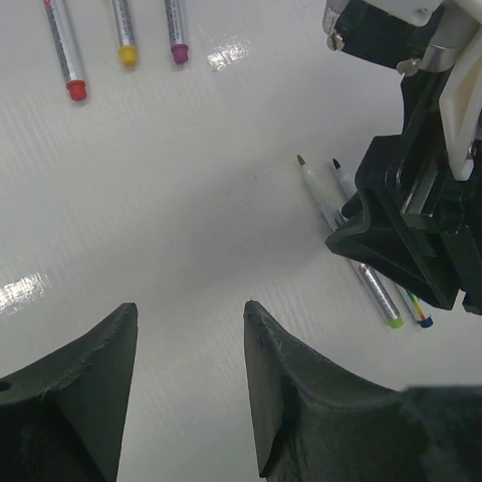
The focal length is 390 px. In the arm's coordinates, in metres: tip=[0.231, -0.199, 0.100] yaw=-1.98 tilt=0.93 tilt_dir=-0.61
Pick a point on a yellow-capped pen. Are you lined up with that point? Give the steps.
Yellow-capped pen: pixel (128, 50)
Where the gripper would land, going straight down: (159, 296)
Offset right in the image: about -0.022 m
Offset up in the image: about 0.139 m
Image right, in the arm's axes = (cos(yaw), sin(yaw)) = (cos(-1.98), sin(-1.98)) = (-0.398, -0.917)
Image up, in the arm's axes = (-sin(yaw), cos(yaw)) = (0.917, -0.398)
Move = offset right * image right + offset up * image up = -0.022 * (-0.398, -0.917) + 0.139 * (0.917, -0.398) = (0.136, -0.035) m
New position = tip + move = (0.231, -0.199) + (0.136, -0.035) = (0.367, -0.234) m
Distance to move = sqrt(0.136^2 + (-0.035)^2) = 0.140 m
Lined up (within 0.02 m)? 0.140 >= 0.02, so no
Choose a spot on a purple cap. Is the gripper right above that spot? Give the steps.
Purple cap: pixel (181, 50)
Where the gripper would land, going straight down: (159, 296)
Offset right in the image: about 0.009 m
Offset up in the image: about 0.143 m
Image right, in the arm's axes = (cos(yaw), sin(yaw)) = (cos(-1.98), sin(-1.98)) = (-0.398, -0.917)
Image up, in the arm's axes = (-sin(yaw), cos(yaw)) = (0.917, -0.398)
Move = offset right * image right + offset up * image up = 0.009 * (-0.398, -0.917) + 0.143 * (0.917, -0.398) = (0.128, -0.065) m
New position = tip + move = (0.231, -0.199) + (0.128, -0.065) = (0.359, -0.264) m
Distance to move = sqrt(0.128^2 + (-0.065)^2) = 0.144 m
Lined up (within 0.02 m)? 0.144 >= 0.02, so no
